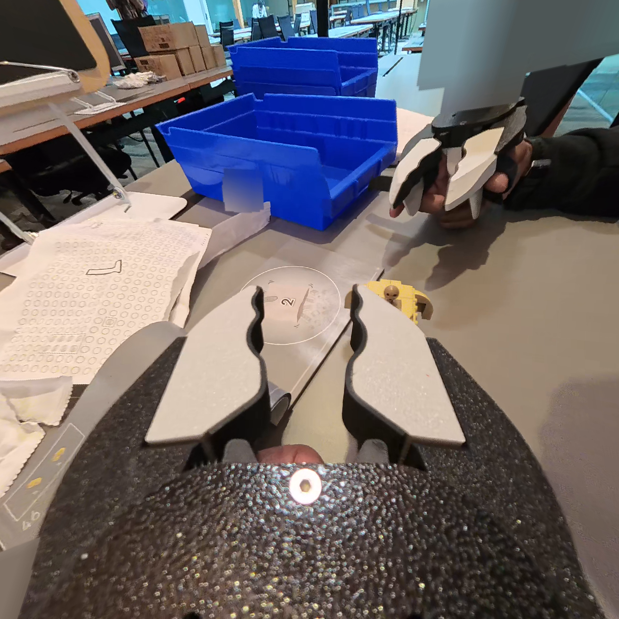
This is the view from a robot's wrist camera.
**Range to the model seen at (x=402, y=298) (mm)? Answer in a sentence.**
In this image, the depth of the model seen at (x=402, y=298) is roughly 186mm.

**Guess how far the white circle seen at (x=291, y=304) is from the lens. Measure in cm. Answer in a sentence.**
The white circle seen at (x=291, y=304) has a depth from the camera of 26.0cm.

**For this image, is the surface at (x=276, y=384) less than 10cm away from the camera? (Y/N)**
N.

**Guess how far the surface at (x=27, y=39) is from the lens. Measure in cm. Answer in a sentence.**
The surface at (x=27, y=39) sits 30.3cm from the camera.

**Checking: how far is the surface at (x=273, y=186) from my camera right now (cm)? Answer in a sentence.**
The surface at (x=273, y=186) has a depth from the camera of 33.2cm.

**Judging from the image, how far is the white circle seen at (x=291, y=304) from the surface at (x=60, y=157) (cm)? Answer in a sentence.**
The segment joining the white circle seen at (x=291, y=304) and the surface at (x=60, y=157) has a length of 186.8cm.

